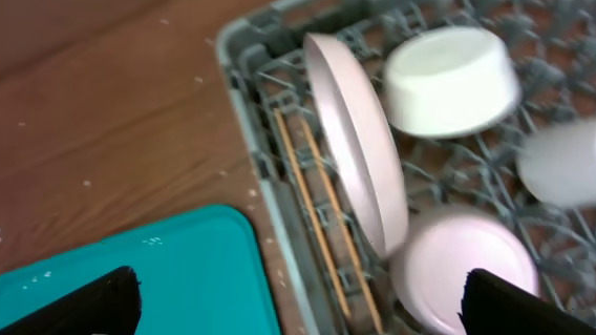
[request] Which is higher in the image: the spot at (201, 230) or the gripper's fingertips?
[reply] the spot at (201, 230)
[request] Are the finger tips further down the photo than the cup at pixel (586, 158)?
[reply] yes
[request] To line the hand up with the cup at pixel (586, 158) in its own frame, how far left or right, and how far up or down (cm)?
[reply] 20.9 centimeters right, 3.0 centimeters down
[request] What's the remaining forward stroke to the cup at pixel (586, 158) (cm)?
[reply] 15.7 centimeters
